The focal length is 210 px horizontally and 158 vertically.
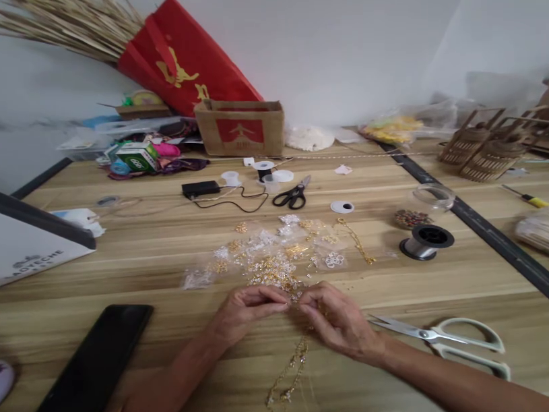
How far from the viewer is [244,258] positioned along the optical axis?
1.329ft

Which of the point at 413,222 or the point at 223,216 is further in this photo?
the point at 223,216

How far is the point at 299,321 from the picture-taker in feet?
0.97

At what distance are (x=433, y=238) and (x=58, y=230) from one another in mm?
721

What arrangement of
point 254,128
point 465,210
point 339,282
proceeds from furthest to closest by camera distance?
point 254,128 → point 465,210 → point 339,282

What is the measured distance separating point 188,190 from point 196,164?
0.22 m

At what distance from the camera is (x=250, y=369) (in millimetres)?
252

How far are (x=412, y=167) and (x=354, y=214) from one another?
1.108 ft

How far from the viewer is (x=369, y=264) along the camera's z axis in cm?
37.0

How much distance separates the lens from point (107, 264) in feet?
1.42

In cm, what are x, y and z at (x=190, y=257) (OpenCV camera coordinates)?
(-16.9, 13.8, 42.4)

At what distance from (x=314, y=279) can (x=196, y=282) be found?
0.704 feet

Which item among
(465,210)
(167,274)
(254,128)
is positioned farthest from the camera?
(254,128)

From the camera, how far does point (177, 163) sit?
2.377 feet

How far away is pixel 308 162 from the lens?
0.71 meters

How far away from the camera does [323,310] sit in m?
0.25

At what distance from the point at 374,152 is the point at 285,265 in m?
0.64

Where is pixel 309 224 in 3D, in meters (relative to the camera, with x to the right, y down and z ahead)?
(0.079, 0.055, 0.465)

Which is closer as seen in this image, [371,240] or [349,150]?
[371,240]

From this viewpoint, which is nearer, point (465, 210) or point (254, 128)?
point (465, 210)

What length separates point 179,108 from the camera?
2.615ft

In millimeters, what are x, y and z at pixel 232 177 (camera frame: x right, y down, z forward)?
(-118, -107, 625)

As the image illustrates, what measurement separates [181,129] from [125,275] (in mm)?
663
